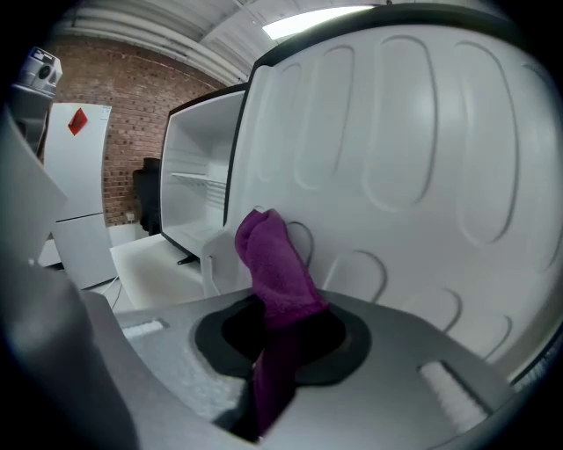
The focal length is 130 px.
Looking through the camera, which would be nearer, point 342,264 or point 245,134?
point 342,264

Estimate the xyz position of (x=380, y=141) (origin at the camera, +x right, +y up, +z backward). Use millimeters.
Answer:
(57, 48, -62)

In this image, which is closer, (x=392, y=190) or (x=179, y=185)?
(x=392, y=190)

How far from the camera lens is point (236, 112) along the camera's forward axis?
0.267m

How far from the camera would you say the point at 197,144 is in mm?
393

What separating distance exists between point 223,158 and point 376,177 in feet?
1.761

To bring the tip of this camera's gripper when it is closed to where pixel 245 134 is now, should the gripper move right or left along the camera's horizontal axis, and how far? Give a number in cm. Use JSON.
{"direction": "left", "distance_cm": 3.9}

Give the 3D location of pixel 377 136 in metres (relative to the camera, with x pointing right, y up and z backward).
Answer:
(0.057, 0.052, -0.063)

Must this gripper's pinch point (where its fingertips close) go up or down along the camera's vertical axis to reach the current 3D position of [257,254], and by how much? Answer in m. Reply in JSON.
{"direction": "up", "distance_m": 0.027}

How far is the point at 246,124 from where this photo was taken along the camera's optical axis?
0.436 feet

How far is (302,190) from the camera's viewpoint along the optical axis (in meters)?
0.105

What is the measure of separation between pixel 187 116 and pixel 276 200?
42.2 cm

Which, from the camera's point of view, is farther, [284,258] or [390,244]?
[284,258]

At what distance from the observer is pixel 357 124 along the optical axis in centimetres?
7.0

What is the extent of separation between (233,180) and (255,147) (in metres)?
0.047

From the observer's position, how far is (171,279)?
10.51 inches

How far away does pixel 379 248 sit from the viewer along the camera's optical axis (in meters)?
0.069

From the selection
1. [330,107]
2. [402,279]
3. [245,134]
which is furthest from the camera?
[245,134]

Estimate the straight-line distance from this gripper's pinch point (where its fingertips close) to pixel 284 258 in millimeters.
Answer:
27

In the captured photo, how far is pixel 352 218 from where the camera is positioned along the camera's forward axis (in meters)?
0.080

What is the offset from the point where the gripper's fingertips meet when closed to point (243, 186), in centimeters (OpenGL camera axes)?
(-4.3, 9.6, -4.7)

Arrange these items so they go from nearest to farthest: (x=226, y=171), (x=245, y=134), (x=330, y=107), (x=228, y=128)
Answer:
(x=330, y=107)
(x=245, y=134)
(x=228, y=128)
(x=226, y=171)

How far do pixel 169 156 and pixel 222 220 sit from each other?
1.003ft

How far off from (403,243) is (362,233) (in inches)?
0.96

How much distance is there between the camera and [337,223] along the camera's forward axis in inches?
3.42

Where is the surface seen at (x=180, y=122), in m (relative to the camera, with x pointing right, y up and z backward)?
(-0.333, 0.320, -0.300)
